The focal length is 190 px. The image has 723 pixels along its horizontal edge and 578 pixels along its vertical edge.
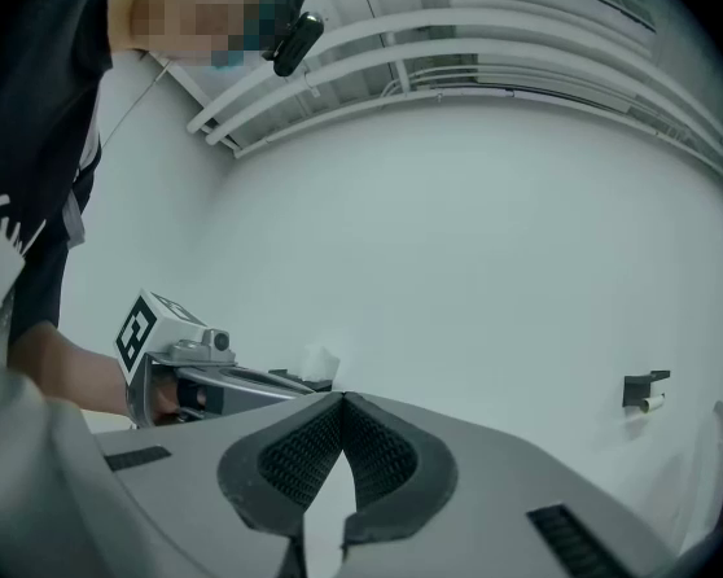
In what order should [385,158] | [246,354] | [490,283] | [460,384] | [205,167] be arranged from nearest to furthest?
[460,384] → [490,283] → [246,354] → [385,158] → [205,167]

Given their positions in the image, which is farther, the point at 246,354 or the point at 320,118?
the point at 320,118

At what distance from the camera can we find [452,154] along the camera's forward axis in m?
0.75

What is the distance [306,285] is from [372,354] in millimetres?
357

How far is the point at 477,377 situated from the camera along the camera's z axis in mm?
472

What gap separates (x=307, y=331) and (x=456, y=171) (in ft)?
2.84

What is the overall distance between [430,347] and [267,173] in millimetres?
1400

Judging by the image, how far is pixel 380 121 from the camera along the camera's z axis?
0.99 metres

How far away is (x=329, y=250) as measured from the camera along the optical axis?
0.75 metres

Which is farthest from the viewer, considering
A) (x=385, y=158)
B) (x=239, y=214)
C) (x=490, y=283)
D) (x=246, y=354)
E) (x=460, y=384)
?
(x=239, y=214)

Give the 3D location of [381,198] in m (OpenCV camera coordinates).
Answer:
(0.085, -0.368, 0.766)

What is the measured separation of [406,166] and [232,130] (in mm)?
1335

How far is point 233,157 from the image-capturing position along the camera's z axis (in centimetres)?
142.0

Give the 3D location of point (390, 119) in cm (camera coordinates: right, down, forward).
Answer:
(19.1, -101.0, 96.9)

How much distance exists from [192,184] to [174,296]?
0.88 m

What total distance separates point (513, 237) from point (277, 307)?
893mm

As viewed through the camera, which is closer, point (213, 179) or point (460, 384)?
point (460, 384)

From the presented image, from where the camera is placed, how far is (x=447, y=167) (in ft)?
2.41

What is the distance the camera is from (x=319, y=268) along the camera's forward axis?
2.407ft

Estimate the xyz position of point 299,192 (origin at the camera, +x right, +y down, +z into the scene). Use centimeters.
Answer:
(-31.5, -50.9, 93.8)

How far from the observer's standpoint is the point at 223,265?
0.94 metres

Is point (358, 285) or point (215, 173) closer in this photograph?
point (358, 285)

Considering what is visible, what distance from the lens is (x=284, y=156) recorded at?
114.7 centimetres
